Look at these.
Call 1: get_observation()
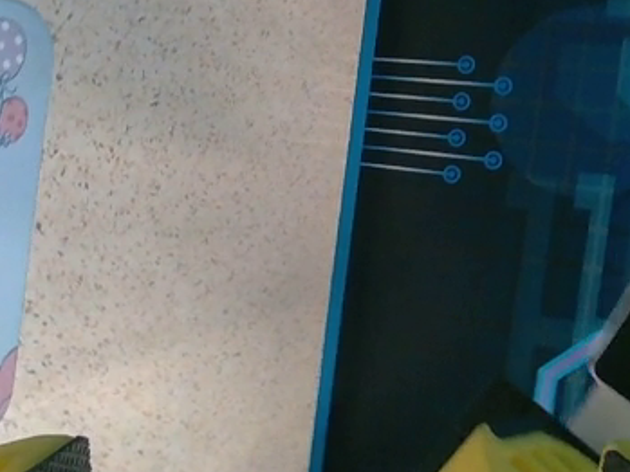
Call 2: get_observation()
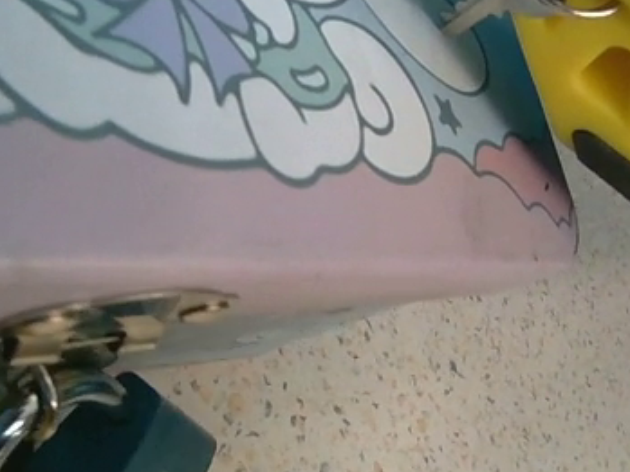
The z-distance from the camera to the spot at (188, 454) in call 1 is 19 in.
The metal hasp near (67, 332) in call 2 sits 2 in from the camera.
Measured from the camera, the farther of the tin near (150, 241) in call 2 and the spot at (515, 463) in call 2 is the spot at (515, 463) in call 2.
